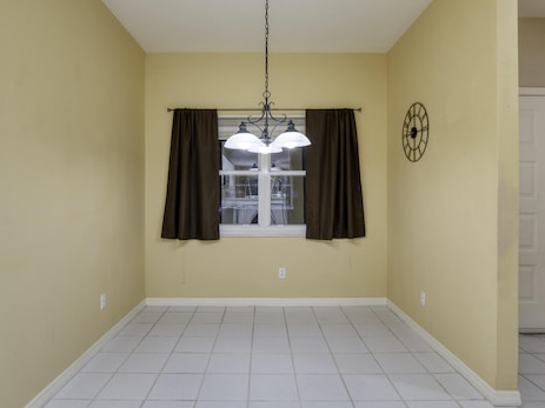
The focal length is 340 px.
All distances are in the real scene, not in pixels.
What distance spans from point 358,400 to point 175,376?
123cm

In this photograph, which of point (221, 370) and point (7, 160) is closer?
point (7, 160)

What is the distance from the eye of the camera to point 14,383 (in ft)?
5.85

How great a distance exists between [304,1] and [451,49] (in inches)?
48.3

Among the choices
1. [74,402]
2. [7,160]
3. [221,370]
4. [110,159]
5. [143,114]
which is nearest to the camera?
[7,160]

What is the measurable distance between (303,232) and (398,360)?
166 cm

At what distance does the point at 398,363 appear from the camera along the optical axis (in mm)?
2626

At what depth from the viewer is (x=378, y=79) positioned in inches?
154

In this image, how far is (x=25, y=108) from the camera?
1827 millimetres

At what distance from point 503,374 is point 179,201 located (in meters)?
3.12

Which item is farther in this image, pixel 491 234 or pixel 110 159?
pixel 110 159

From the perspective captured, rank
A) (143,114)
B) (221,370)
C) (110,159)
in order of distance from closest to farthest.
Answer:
(221,370), (110,159), (143,114)

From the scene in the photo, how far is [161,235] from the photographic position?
12.4 feet

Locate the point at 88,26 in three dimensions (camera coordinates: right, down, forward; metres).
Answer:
(-1.41, -1.36, 2.51)

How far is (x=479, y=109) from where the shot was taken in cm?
226

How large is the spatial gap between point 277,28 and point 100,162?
81.4 inches

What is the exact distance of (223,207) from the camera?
13.1 feet

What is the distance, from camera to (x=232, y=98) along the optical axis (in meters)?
3.83

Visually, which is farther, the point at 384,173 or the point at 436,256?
the point at 384,173

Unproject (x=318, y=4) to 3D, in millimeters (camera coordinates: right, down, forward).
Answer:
(387, -1703, 2849)

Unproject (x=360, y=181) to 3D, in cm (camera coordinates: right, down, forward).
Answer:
(101, -26, 391)

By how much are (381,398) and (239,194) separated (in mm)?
2498

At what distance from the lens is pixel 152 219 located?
384cm
